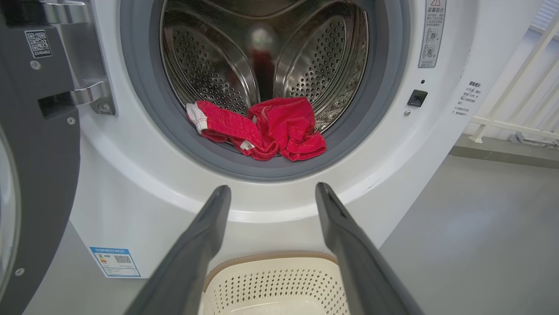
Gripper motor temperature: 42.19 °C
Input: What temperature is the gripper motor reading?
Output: The gripper motor is reading 42.19 °C.
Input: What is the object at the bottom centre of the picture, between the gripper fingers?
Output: It is a basket with small holes in it.
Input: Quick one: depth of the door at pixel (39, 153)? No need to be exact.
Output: Close to 170 mm.
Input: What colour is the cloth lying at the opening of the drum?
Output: The cloth is mostly red.
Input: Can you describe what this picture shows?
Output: A gripper's two fingers point toward an open front-loading washing machine with some fabric at the drum opening, and a basket sits below.
